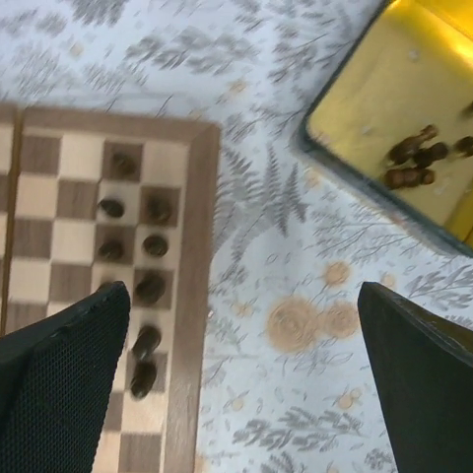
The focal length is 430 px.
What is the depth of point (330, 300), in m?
0.351
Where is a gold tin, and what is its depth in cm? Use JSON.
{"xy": [441, 51], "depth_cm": 35.8}
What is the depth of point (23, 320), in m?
0.306
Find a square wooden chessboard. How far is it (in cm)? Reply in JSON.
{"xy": [12, 171], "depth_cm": 30.8}
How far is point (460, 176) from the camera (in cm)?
35.8
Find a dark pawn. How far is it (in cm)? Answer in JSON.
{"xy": [143, 378], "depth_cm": 30.5}
